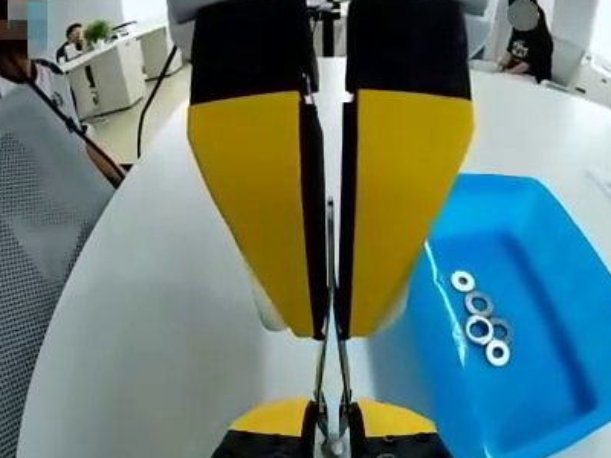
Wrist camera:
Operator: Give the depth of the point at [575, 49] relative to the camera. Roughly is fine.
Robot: 1349 mm
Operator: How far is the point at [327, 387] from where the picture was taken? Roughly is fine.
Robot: 147 mm
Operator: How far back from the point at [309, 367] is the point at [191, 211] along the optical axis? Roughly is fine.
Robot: 102 mm
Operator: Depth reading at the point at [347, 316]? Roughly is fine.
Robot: 59 mm
